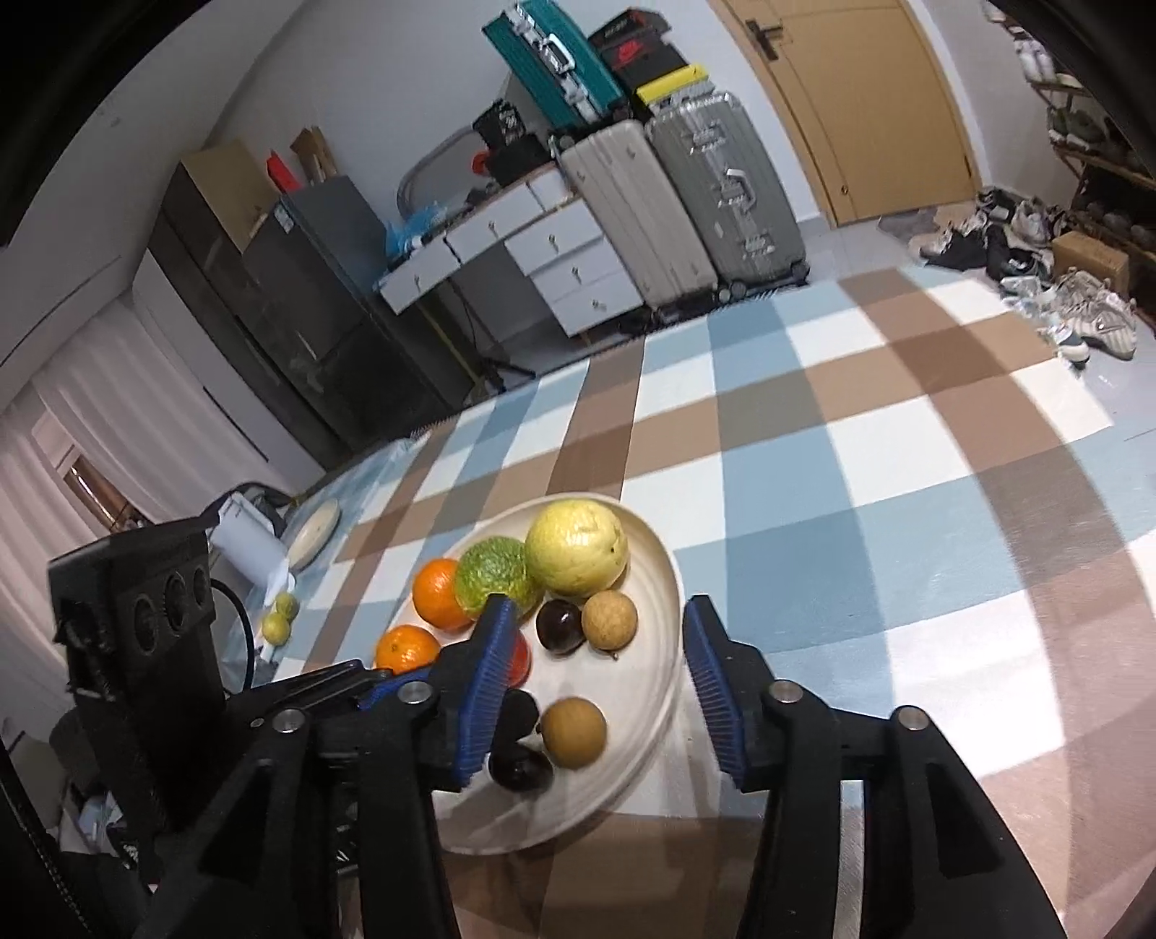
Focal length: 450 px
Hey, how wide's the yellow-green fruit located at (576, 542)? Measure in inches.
About 1.9 in across.
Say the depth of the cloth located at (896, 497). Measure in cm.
I'd say 17.1 cm.
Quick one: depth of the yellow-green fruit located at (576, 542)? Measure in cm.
Around 19.7 cm.
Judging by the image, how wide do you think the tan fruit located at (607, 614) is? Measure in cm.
Approximately 2.4 cm.
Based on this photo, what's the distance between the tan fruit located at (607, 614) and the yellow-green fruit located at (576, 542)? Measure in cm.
Best guess: 3.5 cm.
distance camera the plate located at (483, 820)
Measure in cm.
Looks like 15.5 cm.
